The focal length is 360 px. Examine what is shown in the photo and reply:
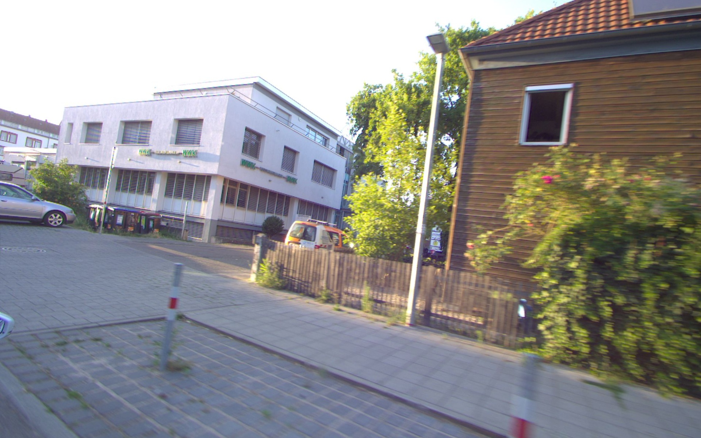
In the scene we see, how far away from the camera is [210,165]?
2200cm

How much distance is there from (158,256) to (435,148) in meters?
8.83

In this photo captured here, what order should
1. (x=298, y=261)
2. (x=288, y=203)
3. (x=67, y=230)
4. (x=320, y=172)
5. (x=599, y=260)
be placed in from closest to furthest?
(x=599, y=260) → (x=298, y=261) → (x=67, y=230) → (x=288, y=203) → (x=320, y=172)

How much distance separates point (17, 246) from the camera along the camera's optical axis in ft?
29.0

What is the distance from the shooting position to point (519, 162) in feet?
26.6

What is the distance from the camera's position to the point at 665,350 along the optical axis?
438 cm

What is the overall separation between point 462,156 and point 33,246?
1103 centimetres

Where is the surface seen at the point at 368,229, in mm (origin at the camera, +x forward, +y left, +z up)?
(10960, -508, -13)

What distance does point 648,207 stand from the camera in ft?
15.3

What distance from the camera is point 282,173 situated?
26888mm

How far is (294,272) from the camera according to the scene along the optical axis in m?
7.80

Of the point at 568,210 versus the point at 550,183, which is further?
the point at 568,210

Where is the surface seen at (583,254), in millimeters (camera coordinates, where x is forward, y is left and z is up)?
(5141, -3307, -356)

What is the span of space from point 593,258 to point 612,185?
1.03 m

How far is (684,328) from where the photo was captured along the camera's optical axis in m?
4.44

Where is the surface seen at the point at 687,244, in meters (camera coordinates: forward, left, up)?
(4.61, -4.29, -0.20)

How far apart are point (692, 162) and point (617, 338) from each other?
4318mm

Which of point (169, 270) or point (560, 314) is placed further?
point (169, 270)

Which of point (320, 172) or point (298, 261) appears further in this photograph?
point (320, 172)

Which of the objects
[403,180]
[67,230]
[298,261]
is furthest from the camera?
[67,230]

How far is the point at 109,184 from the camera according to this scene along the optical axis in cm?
2762

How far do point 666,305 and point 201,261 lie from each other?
1109 centimetres

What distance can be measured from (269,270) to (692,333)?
7.14 meters
